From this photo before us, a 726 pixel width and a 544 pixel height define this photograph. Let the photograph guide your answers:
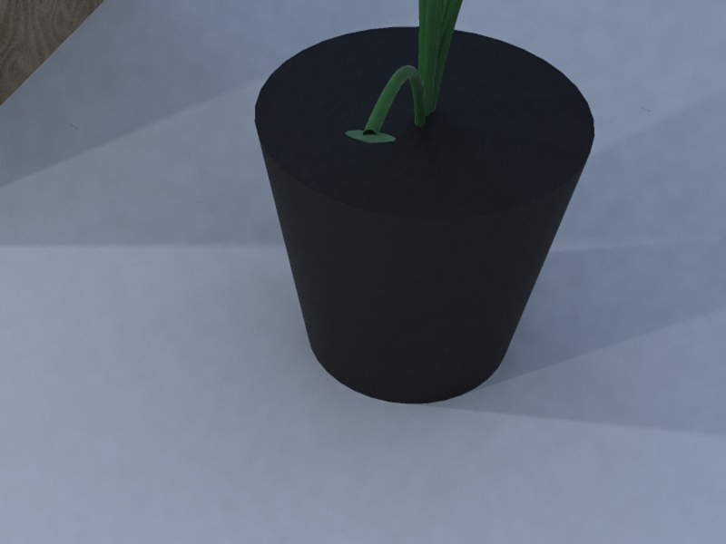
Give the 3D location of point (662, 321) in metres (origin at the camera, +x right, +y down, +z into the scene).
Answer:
(0.131, 0.022, 0.494)

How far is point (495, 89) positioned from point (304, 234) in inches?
3.66

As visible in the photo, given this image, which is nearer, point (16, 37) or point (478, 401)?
point (478, 401)

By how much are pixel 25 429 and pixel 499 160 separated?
0.690ft

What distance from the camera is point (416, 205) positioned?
0.372 meters

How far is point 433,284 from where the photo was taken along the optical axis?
1.291ft

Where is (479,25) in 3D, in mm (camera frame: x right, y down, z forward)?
(70, -149, 681)

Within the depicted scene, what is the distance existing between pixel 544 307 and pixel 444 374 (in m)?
0.079

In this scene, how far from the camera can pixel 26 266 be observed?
0.510m

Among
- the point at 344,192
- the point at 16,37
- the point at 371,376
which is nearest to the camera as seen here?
the point at 344,192

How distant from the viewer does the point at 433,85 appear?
1.328ft

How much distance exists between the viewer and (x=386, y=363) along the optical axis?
1.424 ft

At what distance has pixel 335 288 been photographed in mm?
412

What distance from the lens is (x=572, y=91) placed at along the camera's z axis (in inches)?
16.75

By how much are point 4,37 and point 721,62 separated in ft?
1.320

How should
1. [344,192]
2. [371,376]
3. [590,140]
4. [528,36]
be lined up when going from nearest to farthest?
[344,192] → [590,140] → [371,376] → [528,36]

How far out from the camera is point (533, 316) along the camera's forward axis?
49.4 centimetres

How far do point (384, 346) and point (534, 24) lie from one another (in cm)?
32.8

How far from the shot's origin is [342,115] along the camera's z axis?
1.343 ft

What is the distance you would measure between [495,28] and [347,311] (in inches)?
12.55

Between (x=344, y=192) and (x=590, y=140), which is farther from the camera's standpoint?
(x=590, y=140)

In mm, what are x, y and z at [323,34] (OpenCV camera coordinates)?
(-23, -141, 668)
